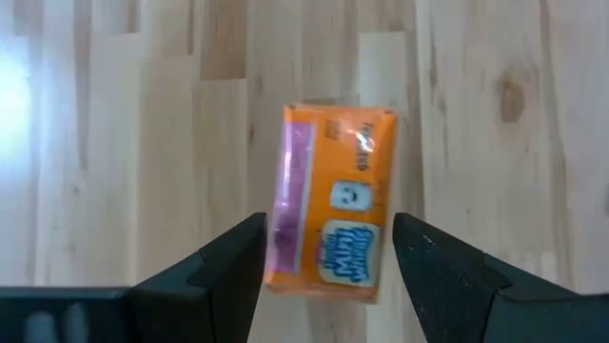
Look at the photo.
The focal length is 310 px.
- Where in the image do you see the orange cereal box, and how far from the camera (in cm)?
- (327, 206), 10.8 cm
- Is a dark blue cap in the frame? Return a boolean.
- false
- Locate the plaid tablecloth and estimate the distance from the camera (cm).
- I don't see the plaid tablecloth anywhere in the frame.
